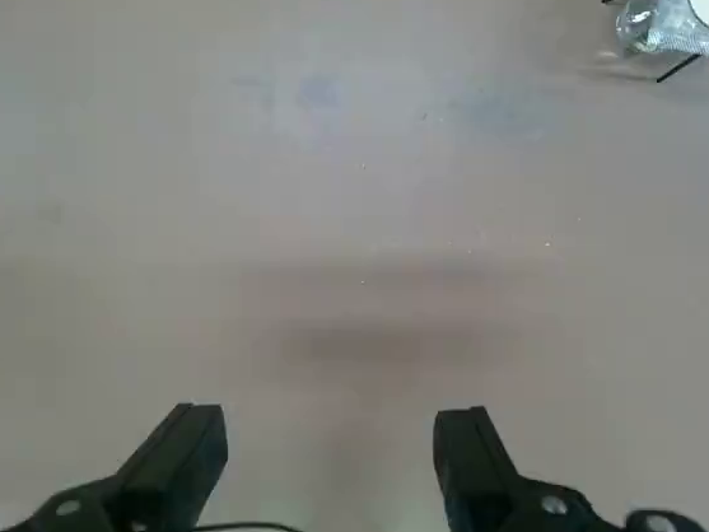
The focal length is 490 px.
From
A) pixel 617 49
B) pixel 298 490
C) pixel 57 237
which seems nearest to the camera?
pixel 617 49

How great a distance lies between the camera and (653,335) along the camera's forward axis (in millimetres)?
633

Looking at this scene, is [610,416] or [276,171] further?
[610,416]

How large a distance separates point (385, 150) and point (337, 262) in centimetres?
15.0

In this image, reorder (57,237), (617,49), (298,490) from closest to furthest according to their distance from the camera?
(617,49)
(57,237)
(298,490)

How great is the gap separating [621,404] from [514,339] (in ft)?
0.578

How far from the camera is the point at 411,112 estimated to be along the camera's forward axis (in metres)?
0.585

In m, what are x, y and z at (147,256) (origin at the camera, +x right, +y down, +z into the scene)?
(-0.261, -0.012, 0.625)

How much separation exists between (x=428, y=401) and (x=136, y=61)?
557 mm

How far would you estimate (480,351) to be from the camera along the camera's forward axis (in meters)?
0.642

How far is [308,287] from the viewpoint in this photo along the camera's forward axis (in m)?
0.629

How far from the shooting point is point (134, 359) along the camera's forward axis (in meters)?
0.652

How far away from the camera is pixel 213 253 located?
0.623 m

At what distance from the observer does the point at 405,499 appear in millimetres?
686

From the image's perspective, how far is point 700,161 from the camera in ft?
1.932

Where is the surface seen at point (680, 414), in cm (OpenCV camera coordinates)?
(44.1, 20.1, 65.3)

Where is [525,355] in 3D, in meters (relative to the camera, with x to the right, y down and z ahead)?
(0.224, 0.118, 0.642)

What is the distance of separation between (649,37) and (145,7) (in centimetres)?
53.6

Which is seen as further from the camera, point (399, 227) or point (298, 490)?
point (298, 490)

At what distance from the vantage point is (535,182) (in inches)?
23.54

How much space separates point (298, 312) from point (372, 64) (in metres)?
0.317

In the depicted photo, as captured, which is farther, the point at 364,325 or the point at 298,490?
the point at 298,490

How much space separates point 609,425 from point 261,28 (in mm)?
676
